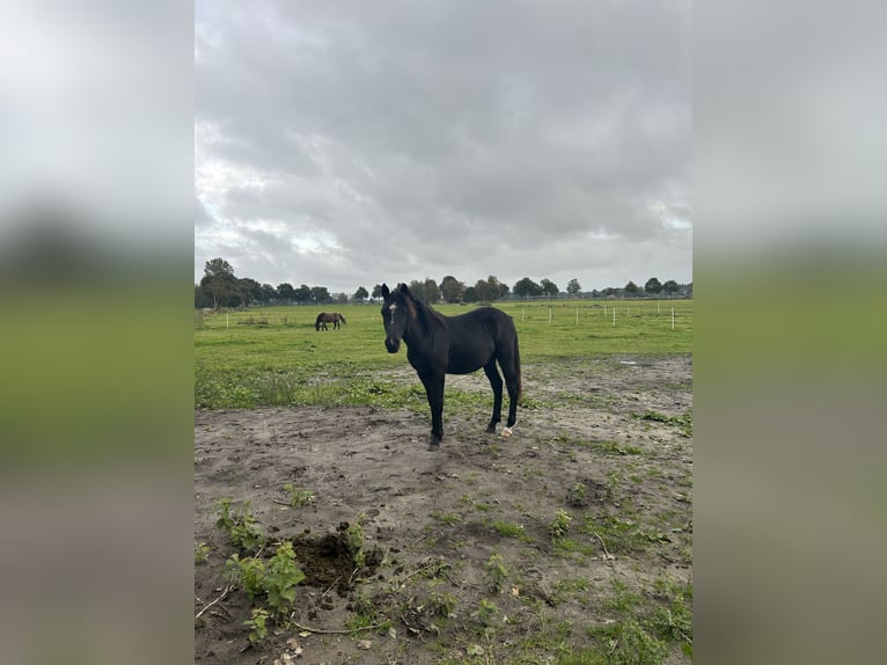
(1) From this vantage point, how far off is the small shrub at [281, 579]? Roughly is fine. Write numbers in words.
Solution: Eight feet
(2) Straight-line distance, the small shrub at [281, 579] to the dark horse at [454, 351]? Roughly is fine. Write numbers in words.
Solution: Nine feet
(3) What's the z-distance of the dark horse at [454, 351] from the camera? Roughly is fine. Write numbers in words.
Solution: Fifteen feet
